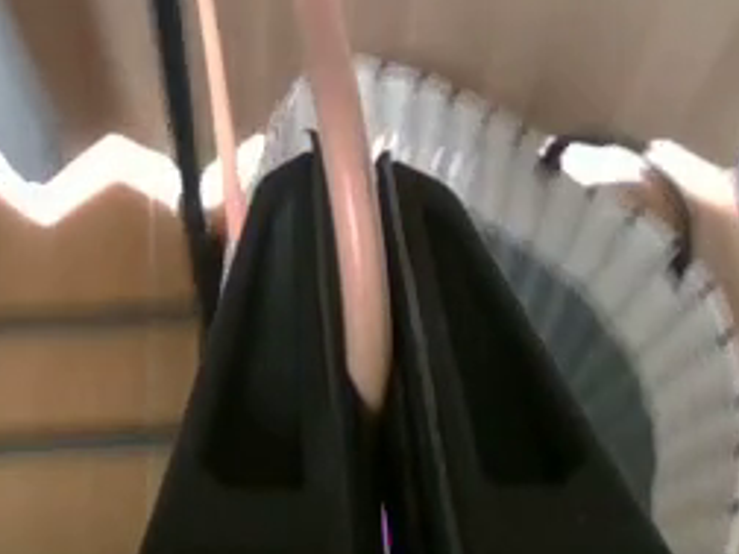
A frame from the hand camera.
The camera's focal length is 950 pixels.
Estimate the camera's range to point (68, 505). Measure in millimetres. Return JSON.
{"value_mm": 1108}

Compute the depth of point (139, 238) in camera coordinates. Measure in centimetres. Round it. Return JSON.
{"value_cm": 126}

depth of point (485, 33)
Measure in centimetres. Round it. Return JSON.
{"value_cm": 110}

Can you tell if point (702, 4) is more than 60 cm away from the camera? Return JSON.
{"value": true}

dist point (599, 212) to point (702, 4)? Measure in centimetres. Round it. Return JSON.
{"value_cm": 36}

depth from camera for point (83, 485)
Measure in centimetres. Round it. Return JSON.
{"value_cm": 112}

